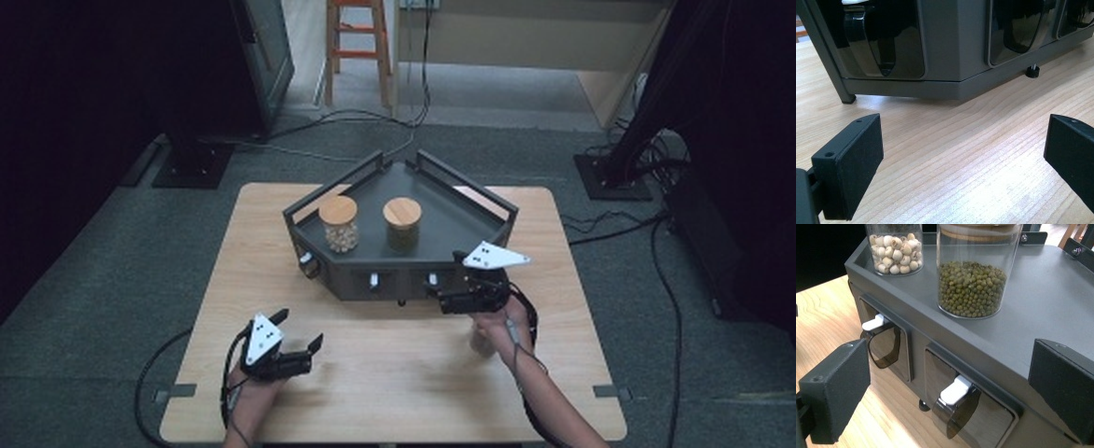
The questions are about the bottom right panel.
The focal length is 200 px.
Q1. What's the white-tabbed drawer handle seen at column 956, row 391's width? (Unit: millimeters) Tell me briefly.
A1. 11 millimeters or so.

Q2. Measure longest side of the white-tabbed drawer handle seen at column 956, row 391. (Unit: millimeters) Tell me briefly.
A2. 24 millimeters end to end.

